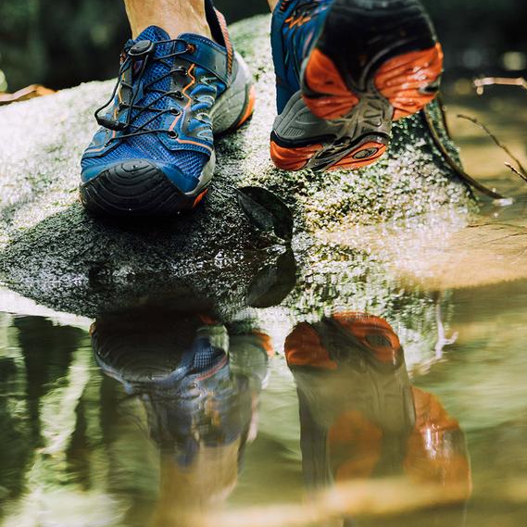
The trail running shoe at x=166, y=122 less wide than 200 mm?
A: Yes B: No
A: Yes
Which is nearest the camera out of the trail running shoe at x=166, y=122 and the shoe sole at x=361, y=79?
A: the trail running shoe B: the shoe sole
B: the shoe sole
